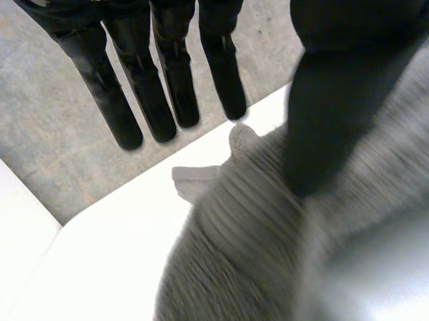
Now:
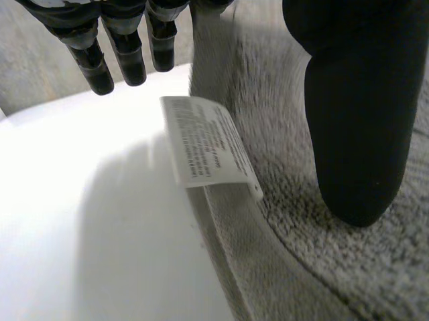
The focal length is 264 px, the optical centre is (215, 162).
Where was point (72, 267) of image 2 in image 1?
out of view
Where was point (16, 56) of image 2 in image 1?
[62, 180]
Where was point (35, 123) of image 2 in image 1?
[84, 228]
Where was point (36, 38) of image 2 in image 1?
[74, 163]
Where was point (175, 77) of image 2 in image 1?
[178, 161]
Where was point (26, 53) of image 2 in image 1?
[68, 175]
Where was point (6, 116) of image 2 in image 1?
[62, 225]
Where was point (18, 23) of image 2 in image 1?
[60, 157]
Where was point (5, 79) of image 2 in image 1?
[57, 198]
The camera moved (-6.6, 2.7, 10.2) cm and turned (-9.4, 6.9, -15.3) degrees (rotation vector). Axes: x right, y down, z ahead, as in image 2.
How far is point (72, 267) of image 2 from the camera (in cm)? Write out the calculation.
Same point in image 1: out of view, so can't triangulate
Depth by eye ≈ 22.7 cm
